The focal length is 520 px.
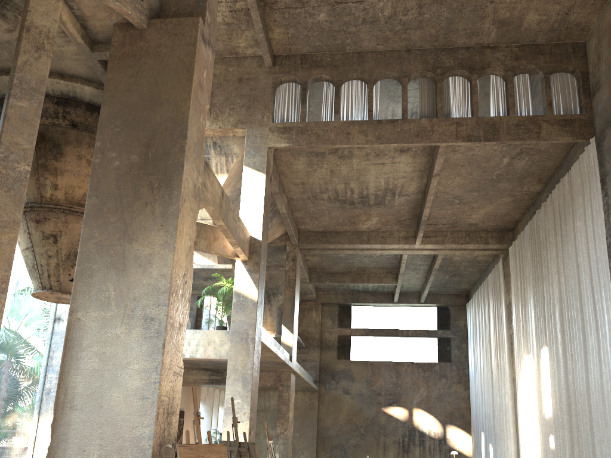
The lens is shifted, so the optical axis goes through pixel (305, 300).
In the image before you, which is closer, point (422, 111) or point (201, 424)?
point (422, 111)

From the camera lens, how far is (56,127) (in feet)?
25.7

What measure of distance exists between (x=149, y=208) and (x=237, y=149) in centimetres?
910

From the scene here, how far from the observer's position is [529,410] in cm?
1674

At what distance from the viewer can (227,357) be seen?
12666 millimetres

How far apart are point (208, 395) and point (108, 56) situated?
18.9m

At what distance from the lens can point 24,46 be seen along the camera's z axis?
555 cm

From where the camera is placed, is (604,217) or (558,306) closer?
(604,217)

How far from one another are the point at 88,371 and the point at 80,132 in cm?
431

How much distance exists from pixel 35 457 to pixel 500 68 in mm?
14786

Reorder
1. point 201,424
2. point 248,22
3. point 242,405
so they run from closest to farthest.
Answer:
point 242,405 → point 248,22 → point 201,424

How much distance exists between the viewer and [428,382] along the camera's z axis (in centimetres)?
2793

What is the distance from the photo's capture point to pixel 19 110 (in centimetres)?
541

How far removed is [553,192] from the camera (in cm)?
1489

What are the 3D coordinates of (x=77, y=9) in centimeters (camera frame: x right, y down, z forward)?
(-271, -345, 622)

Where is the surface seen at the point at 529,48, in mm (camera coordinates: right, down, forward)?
(5710, -6407, 13364)

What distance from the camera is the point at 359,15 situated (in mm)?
12744

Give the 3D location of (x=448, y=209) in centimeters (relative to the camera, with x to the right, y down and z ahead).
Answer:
(492, -313, 1807)

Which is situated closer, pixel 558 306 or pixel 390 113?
pixel 558 306

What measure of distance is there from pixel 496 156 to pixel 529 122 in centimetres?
178

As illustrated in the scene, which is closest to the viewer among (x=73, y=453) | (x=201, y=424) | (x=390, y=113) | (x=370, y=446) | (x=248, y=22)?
(x=73, y=453)

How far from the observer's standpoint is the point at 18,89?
214 inches

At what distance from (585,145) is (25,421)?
48280 mm
